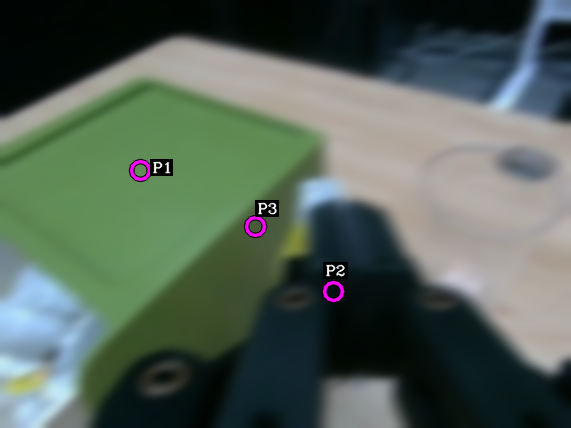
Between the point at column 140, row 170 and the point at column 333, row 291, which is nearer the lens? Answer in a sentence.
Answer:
The point at column 333, row 291 is the nearer one.
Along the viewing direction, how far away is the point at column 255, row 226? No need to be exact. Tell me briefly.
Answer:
Roughly 16 cm from the viewpoint.
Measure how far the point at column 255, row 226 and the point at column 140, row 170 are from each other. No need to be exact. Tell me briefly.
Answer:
6 cm or so.
